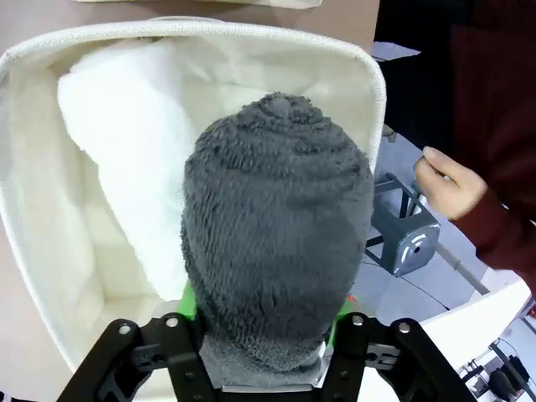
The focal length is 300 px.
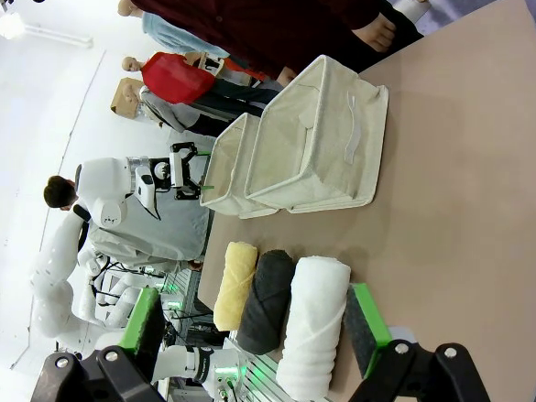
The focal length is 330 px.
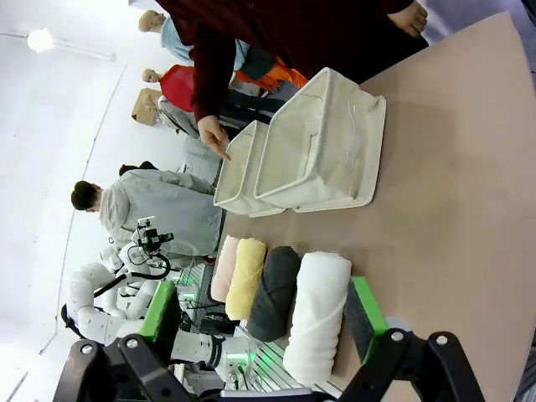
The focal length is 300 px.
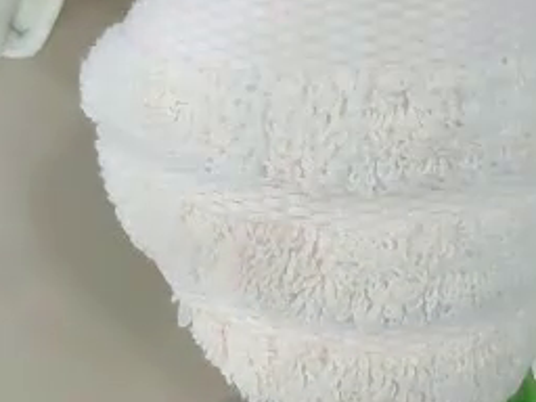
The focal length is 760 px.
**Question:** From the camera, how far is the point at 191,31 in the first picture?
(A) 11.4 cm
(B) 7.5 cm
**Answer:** A

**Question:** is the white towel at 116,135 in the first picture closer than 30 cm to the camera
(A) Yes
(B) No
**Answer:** A

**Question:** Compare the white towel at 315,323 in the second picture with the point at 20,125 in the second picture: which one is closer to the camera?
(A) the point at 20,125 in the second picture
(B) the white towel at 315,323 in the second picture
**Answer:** B

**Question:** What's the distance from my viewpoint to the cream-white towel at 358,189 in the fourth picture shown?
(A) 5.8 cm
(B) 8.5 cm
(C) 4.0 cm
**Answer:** B

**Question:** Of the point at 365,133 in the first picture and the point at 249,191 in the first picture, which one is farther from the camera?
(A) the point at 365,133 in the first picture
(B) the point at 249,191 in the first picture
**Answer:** A

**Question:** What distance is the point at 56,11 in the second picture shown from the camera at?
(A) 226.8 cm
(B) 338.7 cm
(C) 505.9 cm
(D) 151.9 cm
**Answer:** B

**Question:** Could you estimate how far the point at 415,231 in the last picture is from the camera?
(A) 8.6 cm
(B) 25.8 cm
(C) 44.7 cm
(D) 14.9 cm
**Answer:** A

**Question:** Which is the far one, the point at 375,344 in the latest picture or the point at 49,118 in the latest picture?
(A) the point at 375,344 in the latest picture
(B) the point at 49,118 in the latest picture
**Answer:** B

